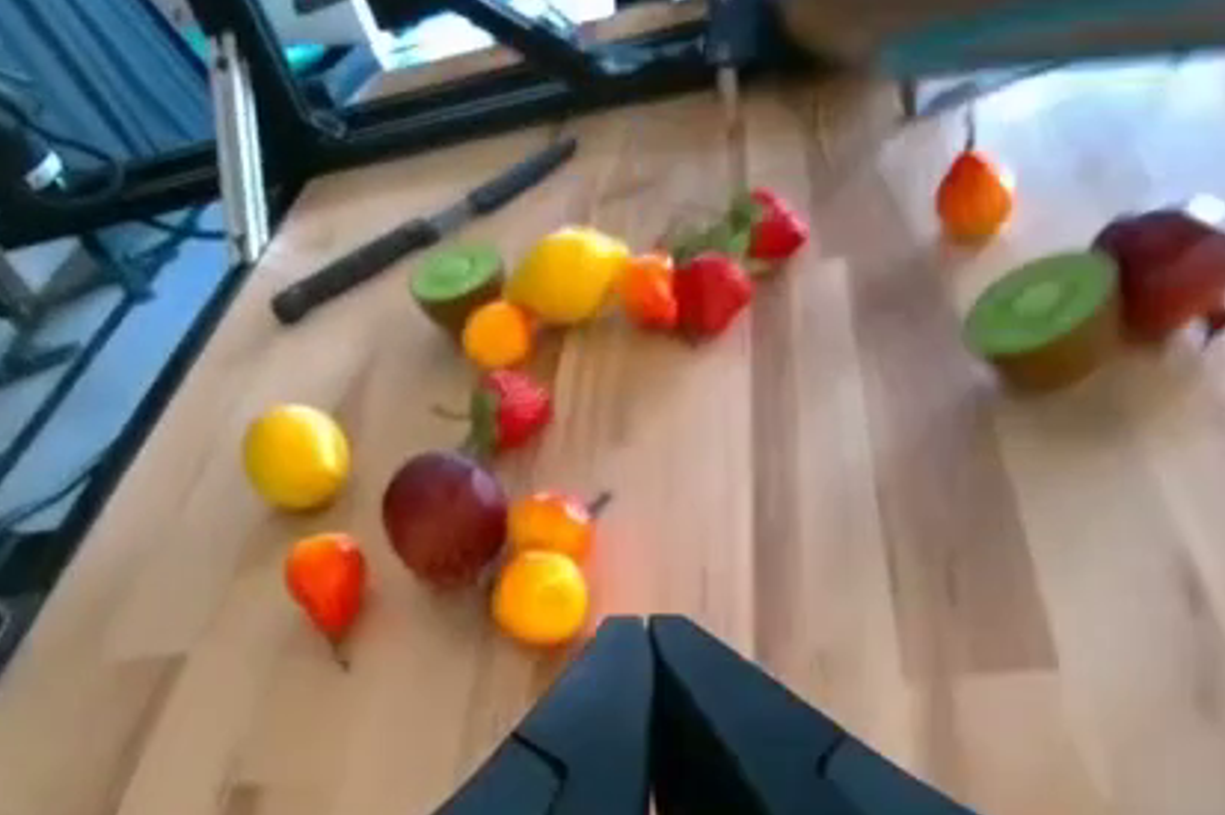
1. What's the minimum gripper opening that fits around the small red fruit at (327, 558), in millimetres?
about 27 millimetres
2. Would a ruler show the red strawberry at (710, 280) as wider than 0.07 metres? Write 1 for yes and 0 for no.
0
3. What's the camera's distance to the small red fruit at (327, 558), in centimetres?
about 35.3 centimetres
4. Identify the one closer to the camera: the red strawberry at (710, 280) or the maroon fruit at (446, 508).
the maroon fruit
